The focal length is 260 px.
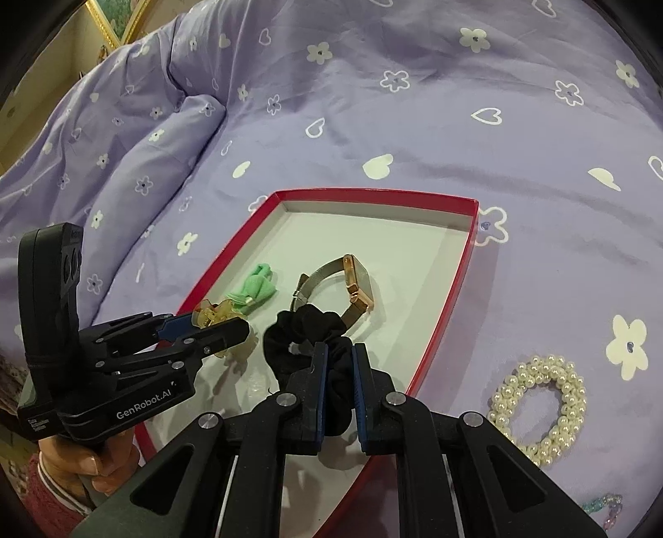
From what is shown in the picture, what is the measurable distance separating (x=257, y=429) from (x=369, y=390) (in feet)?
0.131

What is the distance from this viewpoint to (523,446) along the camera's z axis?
7.8 cm

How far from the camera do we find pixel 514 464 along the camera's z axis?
43 millimetres

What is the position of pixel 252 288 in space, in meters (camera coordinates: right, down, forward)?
(-0.070, 0.003, 0.203)

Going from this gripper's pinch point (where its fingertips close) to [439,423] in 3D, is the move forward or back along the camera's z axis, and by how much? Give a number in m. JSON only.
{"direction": "back", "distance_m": 0.062}

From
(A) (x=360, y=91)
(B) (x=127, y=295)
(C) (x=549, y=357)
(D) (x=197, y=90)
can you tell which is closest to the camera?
(C) (x=549, y=357)

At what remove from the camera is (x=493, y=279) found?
14.0 centimetres

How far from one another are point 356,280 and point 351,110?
0.273m

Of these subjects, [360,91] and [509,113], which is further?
[360,91]

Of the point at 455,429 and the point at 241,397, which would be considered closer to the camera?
the point at 455,429

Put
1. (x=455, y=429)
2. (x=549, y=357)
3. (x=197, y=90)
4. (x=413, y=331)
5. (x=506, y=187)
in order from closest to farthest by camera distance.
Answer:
1. (x=455, y=429)
2. (x=549, y=357)
3. (x=413, y=331)
4. (x=506, y=187)
5. (x=197, y=90)

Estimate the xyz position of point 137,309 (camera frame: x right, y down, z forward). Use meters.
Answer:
(-0.303, 0.039, 0.300)

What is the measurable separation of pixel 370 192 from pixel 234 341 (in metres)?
0.156

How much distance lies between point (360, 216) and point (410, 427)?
189mm

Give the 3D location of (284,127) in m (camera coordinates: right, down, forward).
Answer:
(-0.088, -0.265, 0.366)

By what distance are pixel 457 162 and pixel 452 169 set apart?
0.010 meters

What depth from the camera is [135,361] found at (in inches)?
4.03

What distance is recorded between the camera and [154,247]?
0.383 m

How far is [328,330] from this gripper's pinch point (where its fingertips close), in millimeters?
15

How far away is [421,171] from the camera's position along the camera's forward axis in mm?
221

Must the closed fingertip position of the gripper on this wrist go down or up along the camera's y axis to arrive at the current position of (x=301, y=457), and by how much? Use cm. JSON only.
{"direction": "down", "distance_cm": 6.2}

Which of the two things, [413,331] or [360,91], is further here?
[360,91]

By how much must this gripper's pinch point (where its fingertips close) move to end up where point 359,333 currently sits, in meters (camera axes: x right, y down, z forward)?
(0.013, -0.005, 0.029)

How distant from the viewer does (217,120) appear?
0.494m

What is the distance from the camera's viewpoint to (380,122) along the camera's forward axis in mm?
270

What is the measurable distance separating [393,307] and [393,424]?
0.319 feet

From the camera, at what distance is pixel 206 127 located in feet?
1.580
